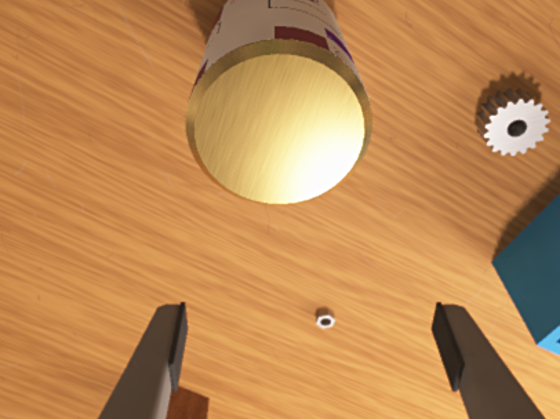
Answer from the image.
The lateral and vertical move bringing the gripper in line with the can located at x=277, y=98 is 0.7 centimeters to the left and 2.5 centimeters up.
With the gripper as reference, the gear located at x=506, y=112 sits to the right.
Before approaching the nut located at x=324, y=319, the arm must first move 3.3 centimeters to the right and 21.5 centimeters down.
In the wrist camera image, the vertical offset of the surface at x=188, y=374 from the gripper's pointing line is 28.2 centimeters down.
